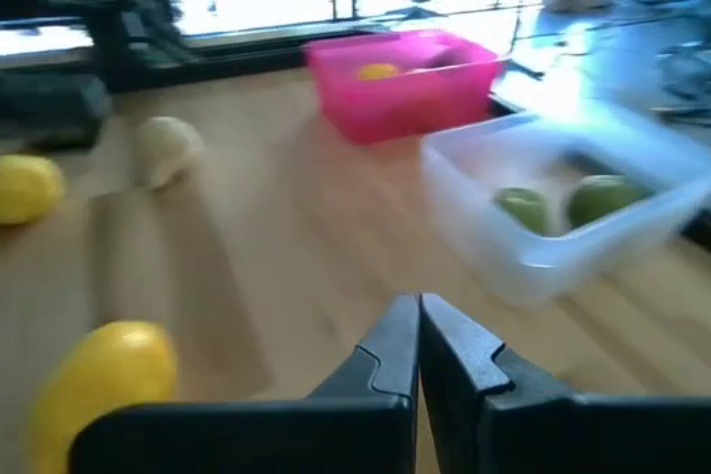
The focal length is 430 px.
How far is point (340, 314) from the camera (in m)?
0.264
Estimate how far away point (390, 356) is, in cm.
7.1
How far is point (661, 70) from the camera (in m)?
3.113
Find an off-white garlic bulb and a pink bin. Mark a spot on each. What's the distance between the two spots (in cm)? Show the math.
Off-white garlic bulb: pixel (171, 146), depth ≈ 35.7 cm
Pink bin: pixel (432, 98), depth ≈ 42.1 cm
Offset in the image plane ≈ 23.4 cm
Depth offset = 42.1 − 35.7 = 6.4 cm
Straight-line distance = √(offset in the image plane² + depth offset²) = √(23.4² + 6.4²) = 24.3 cm
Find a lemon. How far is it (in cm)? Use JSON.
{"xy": [116, 374], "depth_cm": 18.0}
